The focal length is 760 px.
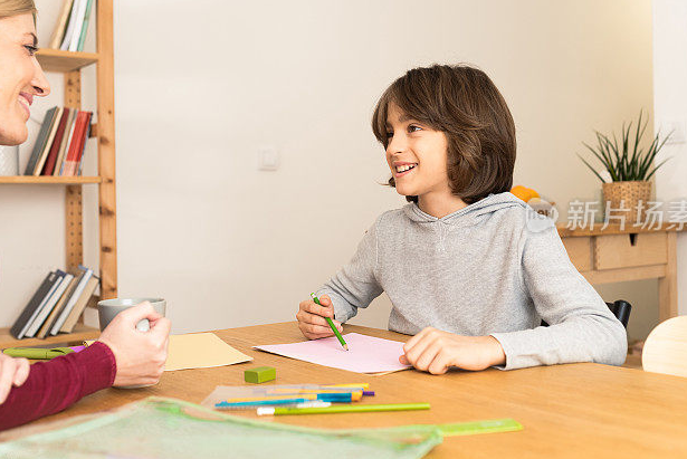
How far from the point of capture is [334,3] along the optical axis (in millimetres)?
3321

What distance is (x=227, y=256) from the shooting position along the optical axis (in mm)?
2993

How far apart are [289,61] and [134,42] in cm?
70

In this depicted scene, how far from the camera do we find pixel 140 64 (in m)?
2.75

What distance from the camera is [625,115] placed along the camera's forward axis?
464 centimetres

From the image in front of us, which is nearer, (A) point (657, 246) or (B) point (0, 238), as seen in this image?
(B) point (0, 238)

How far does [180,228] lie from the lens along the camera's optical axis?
287 centimetres

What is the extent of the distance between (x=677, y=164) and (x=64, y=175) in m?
2.31

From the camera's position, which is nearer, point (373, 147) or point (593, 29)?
point (373, 147)

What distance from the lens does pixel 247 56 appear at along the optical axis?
3.04 m

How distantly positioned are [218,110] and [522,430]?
2.41m

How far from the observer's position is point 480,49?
3865 mm

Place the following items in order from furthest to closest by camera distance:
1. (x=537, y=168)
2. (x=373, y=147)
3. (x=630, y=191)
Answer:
1. (x=537, y=168)
2. (x=373, y=147)
3. (x=630, y=191)

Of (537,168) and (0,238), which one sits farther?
(537,168)

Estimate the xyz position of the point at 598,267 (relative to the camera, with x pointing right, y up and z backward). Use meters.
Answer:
(0.91, -0.14, -2.75)

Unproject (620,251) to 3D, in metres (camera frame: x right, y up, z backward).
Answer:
(1.01, -0.08, -2.79)

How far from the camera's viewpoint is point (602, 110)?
4.50 metres

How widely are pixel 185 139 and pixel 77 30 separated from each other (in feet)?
2.17

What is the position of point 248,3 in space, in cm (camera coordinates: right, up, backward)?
(-39, 92, -305)

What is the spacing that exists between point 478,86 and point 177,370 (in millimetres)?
893

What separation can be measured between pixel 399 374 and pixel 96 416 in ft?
1.35

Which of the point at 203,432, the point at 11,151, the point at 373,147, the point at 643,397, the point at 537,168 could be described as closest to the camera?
the point at 203,432

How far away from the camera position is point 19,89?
0.97 m
